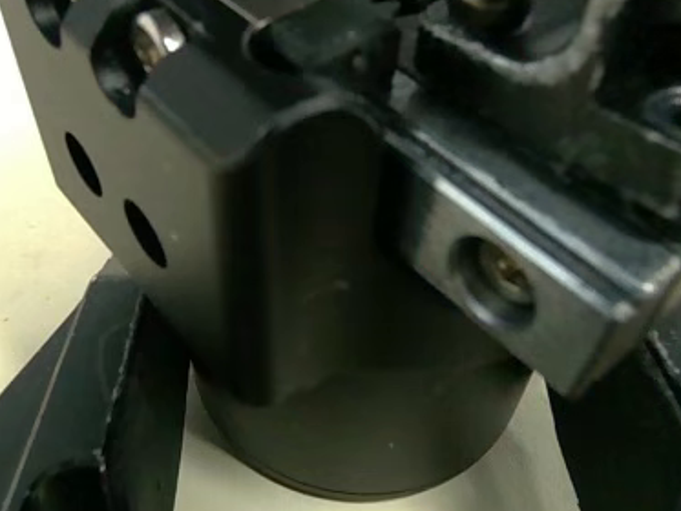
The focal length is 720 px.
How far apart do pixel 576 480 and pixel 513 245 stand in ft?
0.142

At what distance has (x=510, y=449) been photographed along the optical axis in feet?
0.319

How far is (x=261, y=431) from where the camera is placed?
0.260ft

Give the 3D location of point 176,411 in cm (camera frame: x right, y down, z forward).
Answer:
(-1.8, 1.7, 7.8)

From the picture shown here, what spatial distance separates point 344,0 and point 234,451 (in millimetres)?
57

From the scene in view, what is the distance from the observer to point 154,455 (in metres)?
0.071

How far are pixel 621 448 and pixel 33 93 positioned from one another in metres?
0.066

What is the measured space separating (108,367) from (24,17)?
0.104 ft

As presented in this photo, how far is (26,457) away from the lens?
0.058 m

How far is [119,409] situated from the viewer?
2.42 inches

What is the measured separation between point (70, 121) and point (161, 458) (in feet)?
0.113

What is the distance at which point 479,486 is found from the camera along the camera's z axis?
0.094 metres

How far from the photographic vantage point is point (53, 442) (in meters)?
0.059

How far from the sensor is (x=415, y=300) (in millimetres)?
61

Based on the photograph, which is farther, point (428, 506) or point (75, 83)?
point (428, 506)

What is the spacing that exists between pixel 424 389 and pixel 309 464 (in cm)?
1.6

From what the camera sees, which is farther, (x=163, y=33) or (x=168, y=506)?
(x=168, y=506)

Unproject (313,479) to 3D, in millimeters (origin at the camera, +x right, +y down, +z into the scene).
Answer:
(-3, 24, 81)

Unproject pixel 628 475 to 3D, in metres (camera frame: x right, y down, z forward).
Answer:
(0.027, 0.021, 0.072)

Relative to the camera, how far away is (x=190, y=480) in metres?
0.090

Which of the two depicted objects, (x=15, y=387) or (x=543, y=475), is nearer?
(x=15, y=387)
